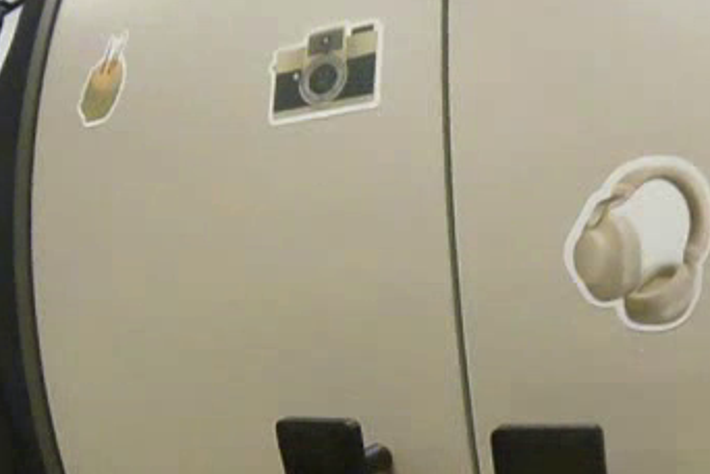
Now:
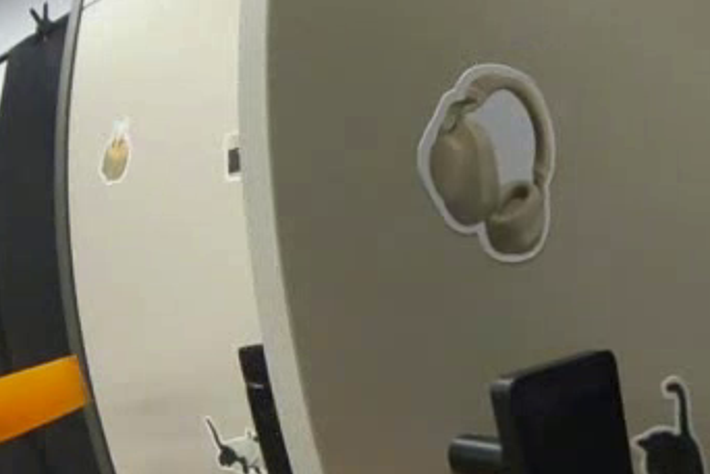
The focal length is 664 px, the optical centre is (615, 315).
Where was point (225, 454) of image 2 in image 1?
out of view
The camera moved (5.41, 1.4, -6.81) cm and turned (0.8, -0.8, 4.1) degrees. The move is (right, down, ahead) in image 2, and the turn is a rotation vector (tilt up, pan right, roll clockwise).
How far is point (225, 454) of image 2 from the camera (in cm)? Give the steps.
Match in image 1: out of view, so can't triangulate
Estimated depth ~ 16.9 cm
